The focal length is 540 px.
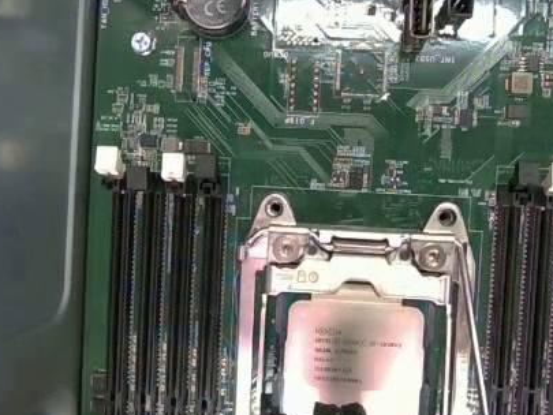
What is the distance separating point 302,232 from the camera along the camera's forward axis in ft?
0.565

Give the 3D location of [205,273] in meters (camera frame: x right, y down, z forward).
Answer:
(-0.023, 0.022, 0.179)

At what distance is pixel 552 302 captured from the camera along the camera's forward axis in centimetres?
16.6

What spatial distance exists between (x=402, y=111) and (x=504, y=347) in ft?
0.272

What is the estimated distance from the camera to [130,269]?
18.1 centimetres

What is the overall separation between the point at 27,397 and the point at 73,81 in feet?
0.321

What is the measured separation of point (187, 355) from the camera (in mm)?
181

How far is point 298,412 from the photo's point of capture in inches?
6.73

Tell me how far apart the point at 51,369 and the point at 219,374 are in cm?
5.3

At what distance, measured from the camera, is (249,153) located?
179 mm

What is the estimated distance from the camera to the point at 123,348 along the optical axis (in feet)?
0.600

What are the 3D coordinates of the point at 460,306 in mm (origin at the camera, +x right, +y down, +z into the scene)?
(59, 32, 169)

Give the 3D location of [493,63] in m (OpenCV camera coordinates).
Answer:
(0.070, -0.047, 0.169)

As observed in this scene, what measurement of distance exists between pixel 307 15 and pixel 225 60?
31 millimetres

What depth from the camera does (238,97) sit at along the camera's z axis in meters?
0.178

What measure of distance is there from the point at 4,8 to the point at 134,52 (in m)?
0.048

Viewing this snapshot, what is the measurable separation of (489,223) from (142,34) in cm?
12.9

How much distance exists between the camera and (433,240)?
0.551 feet
